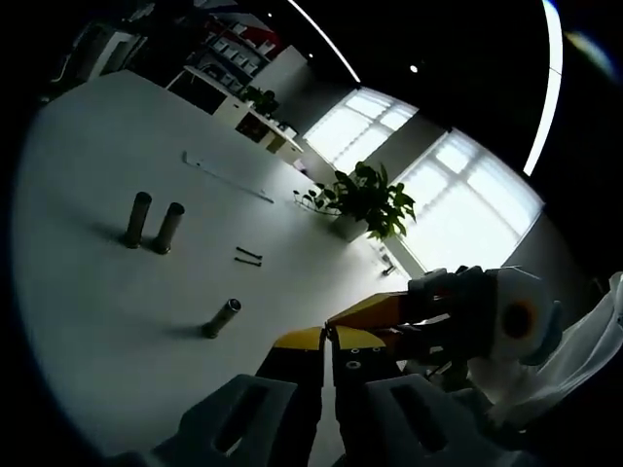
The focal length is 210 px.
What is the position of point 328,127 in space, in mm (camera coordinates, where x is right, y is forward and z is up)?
(83, 3745, 2218)

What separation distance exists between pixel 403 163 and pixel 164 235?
2913 mm

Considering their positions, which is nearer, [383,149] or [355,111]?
[383,149]

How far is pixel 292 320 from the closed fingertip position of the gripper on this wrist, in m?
0.201

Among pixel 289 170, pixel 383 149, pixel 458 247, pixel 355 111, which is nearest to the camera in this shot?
pixel 289 170

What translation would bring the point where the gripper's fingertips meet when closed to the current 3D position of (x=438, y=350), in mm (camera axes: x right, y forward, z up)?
(83, 7, -27)

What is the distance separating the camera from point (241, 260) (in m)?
0.308

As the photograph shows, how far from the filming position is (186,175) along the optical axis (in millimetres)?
329

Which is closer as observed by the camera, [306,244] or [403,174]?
[306,244]

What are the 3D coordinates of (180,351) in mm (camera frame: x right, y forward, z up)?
(-135, 136, -107)

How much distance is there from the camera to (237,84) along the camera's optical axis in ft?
11.595

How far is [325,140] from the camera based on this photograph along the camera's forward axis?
3.689 meters

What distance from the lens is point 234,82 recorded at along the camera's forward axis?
11.348ft

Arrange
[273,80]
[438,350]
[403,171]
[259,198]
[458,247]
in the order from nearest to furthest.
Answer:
[438,350]
[259,198]
[458,247]
[403,171]
[273,80]

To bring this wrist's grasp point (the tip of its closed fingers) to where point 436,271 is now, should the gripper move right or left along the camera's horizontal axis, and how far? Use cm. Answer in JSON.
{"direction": "right", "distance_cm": 8.0}

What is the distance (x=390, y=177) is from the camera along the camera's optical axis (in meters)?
2.654

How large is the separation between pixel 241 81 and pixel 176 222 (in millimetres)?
5316

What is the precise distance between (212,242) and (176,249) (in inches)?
2.71

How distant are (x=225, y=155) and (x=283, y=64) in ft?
17.134

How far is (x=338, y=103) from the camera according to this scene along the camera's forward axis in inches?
146.94

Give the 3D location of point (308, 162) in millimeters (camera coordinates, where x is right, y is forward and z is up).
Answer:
(-305, 3684, 1405)

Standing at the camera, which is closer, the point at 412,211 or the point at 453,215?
the point at 412,211

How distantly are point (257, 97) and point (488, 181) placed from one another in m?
3.485

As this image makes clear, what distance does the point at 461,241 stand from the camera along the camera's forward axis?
6.672 feet

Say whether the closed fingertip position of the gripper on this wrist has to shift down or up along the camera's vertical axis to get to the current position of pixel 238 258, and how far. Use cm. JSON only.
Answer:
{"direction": "up", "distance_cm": 2.6}

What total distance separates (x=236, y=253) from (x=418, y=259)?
7.699 feet

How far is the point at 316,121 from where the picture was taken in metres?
3.955
